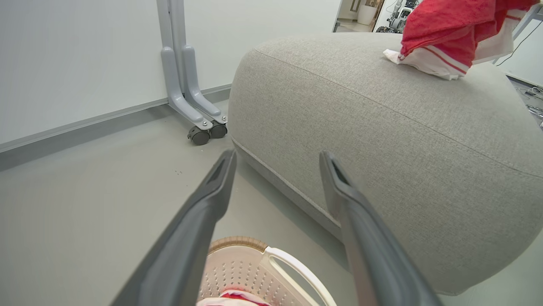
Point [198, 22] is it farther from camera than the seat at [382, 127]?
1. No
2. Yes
2
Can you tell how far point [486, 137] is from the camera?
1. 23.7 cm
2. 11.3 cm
1
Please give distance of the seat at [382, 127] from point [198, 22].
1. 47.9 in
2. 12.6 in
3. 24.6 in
3
